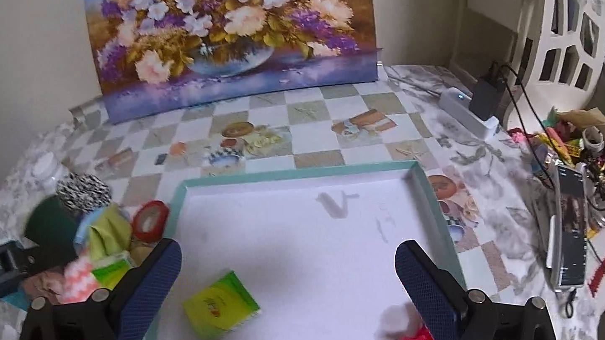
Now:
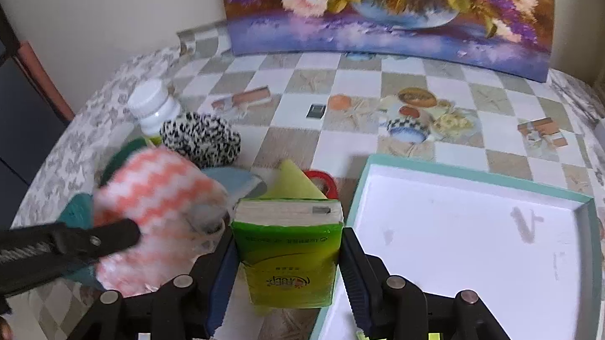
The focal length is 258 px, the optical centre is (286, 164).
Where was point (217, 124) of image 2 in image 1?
[90, 179]
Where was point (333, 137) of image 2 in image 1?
[170, 175]
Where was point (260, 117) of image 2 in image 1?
[125, 171]
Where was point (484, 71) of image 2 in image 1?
[307, 90]
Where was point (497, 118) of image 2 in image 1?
[310, 126]
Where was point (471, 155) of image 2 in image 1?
[278, 162]
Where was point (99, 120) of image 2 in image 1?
[18, 193]
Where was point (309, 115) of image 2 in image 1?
[156, 163]
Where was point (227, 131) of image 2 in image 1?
[98, 184]
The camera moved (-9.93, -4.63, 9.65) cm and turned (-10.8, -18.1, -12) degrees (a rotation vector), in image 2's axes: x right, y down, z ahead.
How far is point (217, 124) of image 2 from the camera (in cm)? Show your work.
Match in image 1: (90, 179)
Lens distortion: too large to triangulate
Depth by eye ≈ 26.4 cm
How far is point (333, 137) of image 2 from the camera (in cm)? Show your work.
Match in image 1: (170, 175)
Lens distortion: too large to triangulate
Depth by eye ≈ 28.5 cm
